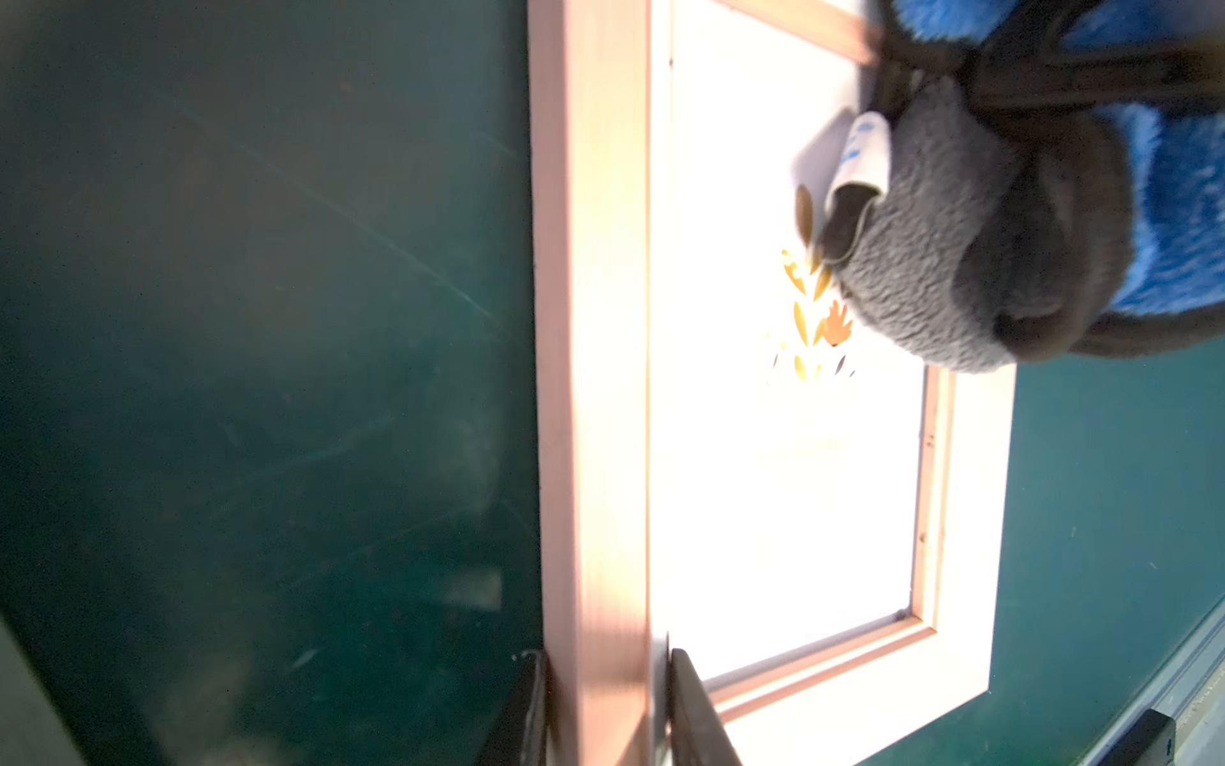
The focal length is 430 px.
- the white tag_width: 0.4 inches
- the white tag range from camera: 4.1 inches
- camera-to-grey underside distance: 3.9 inches
